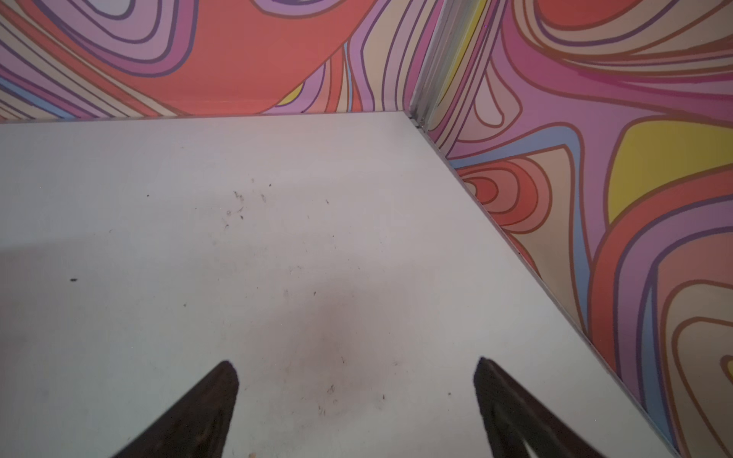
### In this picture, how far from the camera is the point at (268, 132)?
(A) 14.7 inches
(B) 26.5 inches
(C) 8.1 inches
A

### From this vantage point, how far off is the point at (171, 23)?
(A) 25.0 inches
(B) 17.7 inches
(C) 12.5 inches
C

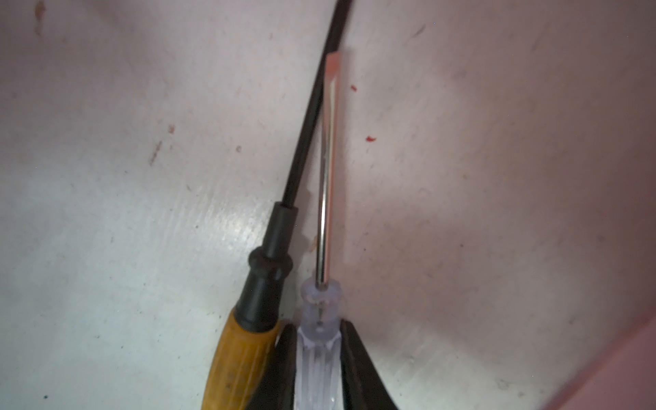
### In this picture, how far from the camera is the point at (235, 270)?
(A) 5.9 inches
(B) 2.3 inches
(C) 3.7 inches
C

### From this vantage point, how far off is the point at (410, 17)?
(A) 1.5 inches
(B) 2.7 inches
B

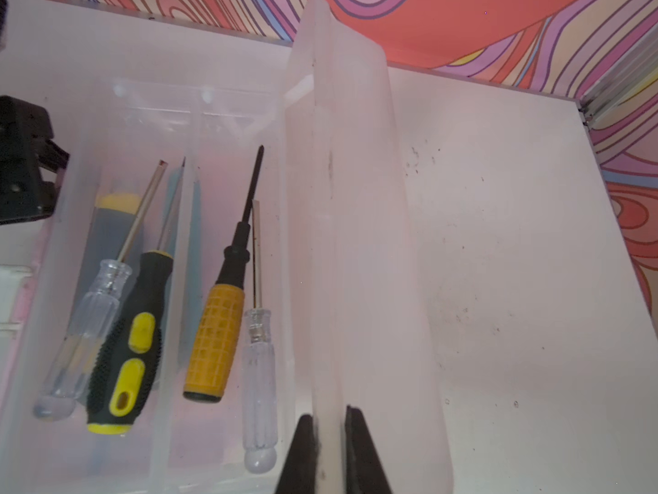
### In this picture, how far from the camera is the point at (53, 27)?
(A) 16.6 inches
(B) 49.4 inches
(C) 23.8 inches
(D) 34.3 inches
A

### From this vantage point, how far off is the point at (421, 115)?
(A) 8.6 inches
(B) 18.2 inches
B

